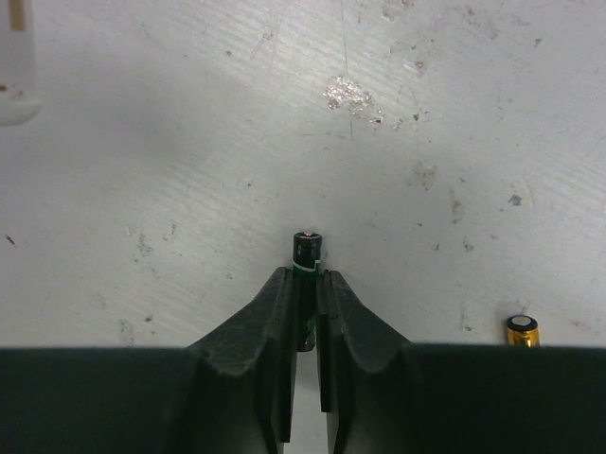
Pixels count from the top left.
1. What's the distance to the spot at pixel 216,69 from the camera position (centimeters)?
13.8 cm.
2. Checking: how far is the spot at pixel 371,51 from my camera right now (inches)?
5.2 in.
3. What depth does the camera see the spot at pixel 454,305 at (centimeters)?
15.0 cm.
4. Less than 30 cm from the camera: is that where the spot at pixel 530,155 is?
Yes.
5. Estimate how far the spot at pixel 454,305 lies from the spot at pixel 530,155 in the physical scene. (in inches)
2.3 in.
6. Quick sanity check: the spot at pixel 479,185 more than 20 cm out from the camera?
No.
